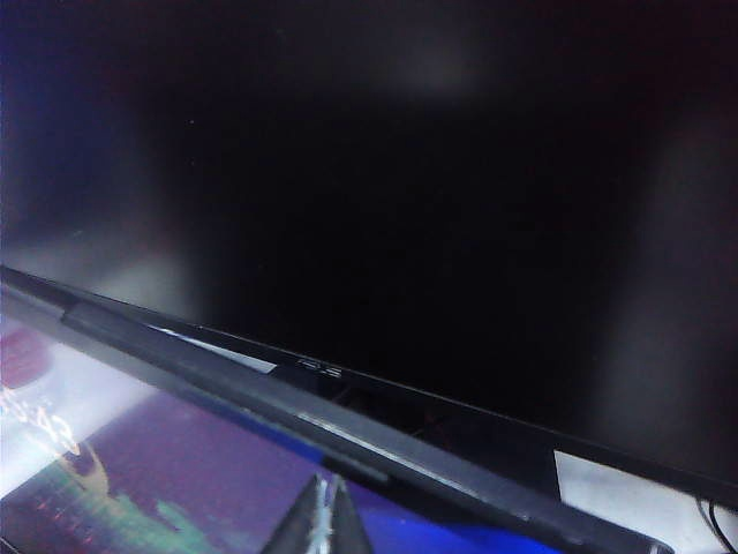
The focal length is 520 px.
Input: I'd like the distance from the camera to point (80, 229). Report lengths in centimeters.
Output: 31.8 cm
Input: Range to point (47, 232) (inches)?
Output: 13.3 in
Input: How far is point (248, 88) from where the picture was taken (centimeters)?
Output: 21.1 cm
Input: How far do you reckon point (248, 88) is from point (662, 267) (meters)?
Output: 0.167 m
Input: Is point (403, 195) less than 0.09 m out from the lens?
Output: no
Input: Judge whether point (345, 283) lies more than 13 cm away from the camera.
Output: yes
